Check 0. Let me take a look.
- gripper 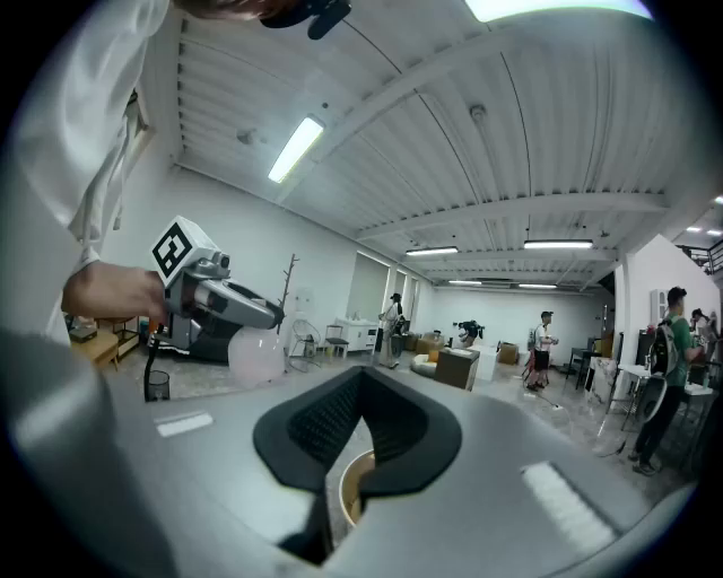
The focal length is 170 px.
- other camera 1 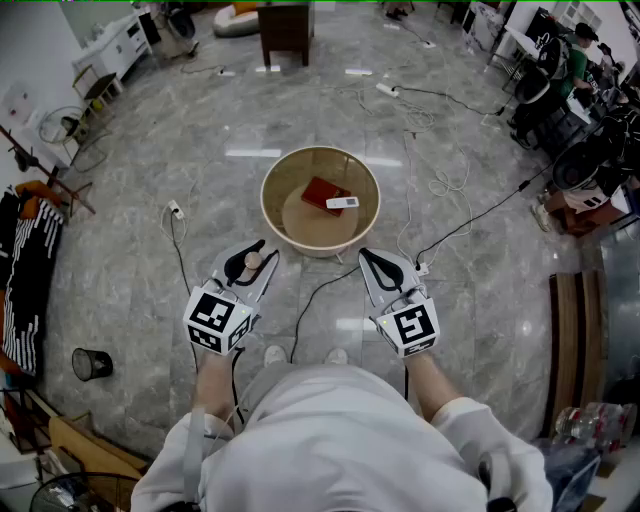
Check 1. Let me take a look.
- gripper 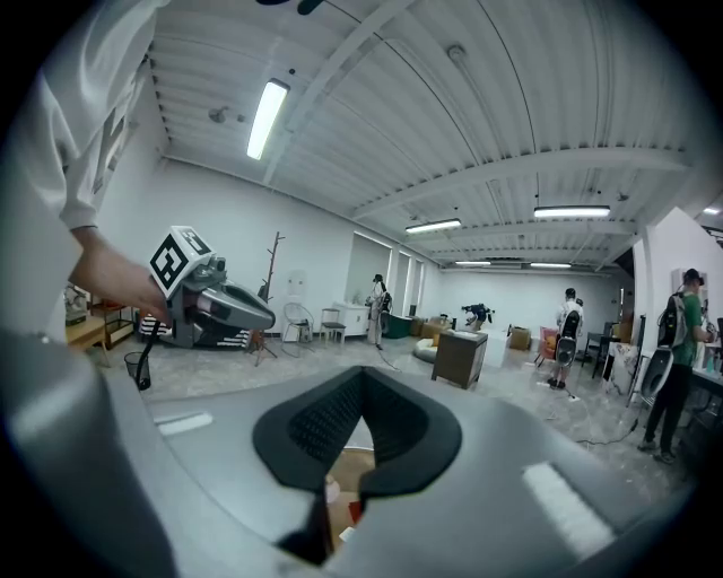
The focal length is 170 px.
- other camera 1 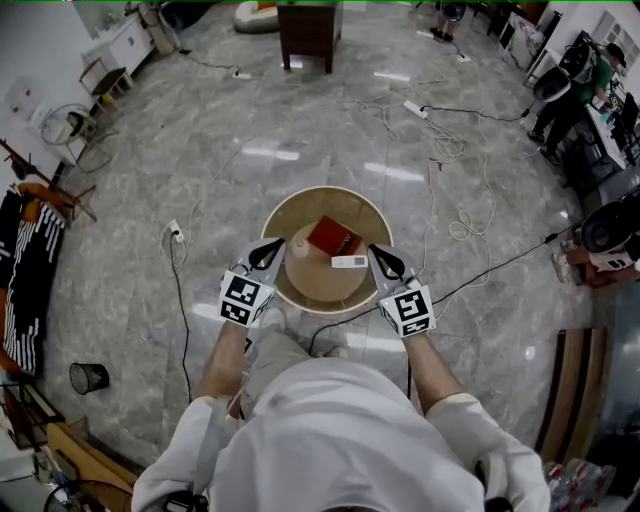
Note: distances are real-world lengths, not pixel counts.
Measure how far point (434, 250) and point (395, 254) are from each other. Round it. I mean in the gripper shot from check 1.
1.4 m
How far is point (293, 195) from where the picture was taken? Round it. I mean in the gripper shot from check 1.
2.8 m
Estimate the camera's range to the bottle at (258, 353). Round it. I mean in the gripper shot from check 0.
0.2 m
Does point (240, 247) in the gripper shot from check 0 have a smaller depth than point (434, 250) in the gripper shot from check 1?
yes
